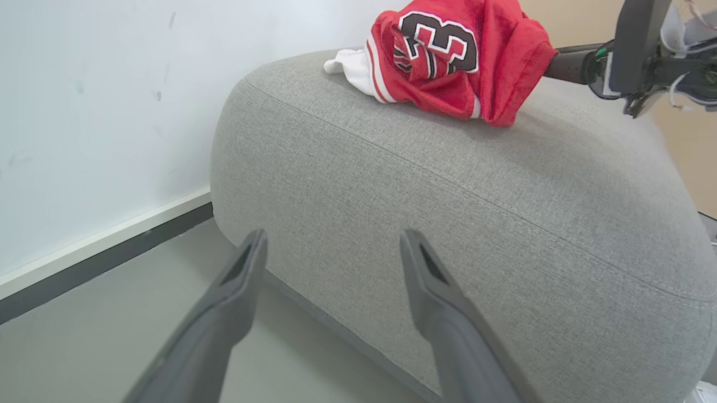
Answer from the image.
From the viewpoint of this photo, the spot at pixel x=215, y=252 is 0.55 metres away.
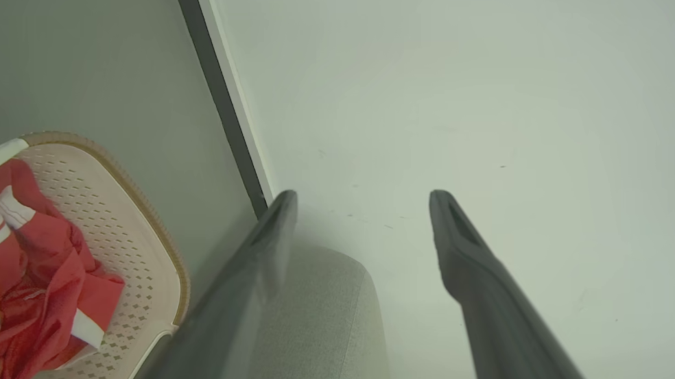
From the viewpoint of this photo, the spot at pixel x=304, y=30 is 0.57 metres away.
